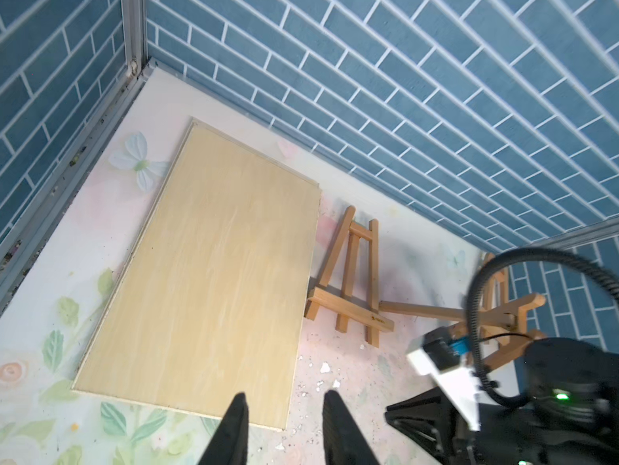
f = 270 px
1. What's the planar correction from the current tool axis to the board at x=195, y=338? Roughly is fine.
Left: 14 centimeters; down: 22 centimeters.
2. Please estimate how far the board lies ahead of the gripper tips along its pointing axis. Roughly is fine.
25 centimeters.
